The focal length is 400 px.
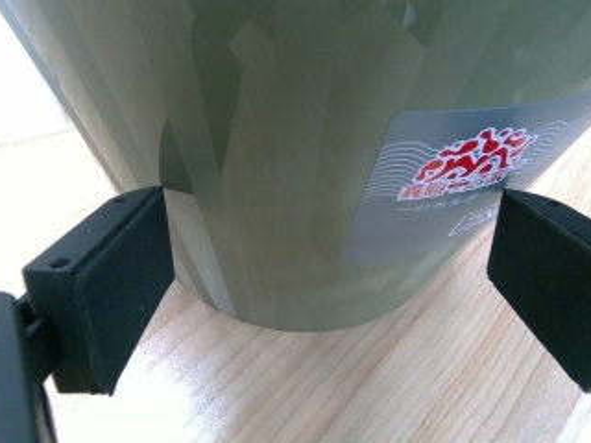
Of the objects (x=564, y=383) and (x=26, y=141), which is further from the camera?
(x=26, y=141)

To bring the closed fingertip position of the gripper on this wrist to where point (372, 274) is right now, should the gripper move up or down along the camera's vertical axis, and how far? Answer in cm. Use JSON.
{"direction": "down", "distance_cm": 2.2}

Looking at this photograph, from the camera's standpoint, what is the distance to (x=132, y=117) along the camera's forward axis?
89 millimetres

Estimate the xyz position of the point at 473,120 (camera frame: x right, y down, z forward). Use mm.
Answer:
(35, -20, 77)

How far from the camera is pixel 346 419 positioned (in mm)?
151

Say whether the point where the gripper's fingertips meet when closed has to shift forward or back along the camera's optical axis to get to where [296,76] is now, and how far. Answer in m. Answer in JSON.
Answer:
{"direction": "back", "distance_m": 0.041}

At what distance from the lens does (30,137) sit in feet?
0.75

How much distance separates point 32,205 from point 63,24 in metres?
0.15

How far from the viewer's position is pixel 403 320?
0.573 ft

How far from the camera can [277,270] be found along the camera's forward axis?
0.12 meters

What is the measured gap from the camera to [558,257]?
0.253 ft

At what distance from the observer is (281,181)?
91mm

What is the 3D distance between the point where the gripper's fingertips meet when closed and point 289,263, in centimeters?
2.3

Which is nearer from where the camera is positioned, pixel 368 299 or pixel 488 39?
pixel 488 39

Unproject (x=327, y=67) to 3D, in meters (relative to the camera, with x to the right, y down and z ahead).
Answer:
(0.005, -0.025, 0.065)

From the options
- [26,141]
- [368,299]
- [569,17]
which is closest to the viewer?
[569,17]

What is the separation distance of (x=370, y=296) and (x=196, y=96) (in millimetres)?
99

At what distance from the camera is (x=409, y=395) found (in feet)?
0.51

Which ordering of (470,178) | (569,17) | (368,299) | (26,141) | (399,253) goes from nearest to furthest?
(569,17)
(470,178)
(399,253)
(368,299)
(26,141)

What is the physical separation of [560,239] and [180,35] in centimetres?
8.0

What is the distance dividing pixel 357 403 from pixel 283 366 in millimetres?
32

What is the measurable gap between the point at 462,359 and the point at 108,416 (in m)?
0.14

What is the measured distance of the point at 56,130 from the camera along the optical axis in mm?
232

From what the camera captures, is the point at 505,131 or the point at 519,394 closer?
the point at 505,131

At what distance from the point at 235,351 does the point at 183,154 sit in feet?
0.33

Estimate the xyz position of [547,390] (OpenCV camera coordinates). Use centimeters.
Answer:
(10.3, 6.9, 15.9)

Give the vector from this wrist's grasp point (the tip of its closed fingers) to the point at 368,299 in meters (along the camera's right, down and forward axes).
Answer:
(0.019, 0.034, 0.042)
